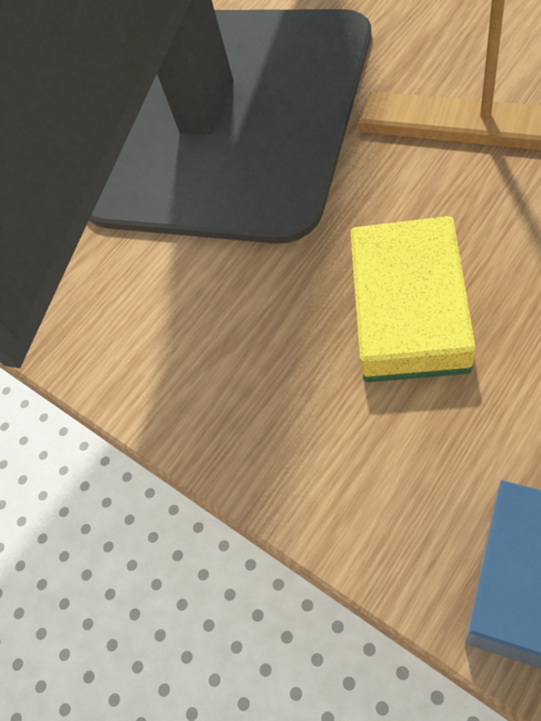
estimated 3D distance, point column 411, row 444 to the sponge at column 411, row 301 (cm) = 8
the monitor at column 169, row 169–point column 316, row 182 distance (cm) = 10
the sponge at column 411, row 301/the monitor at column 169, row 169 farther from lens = monitor
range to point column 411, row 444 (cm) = 36
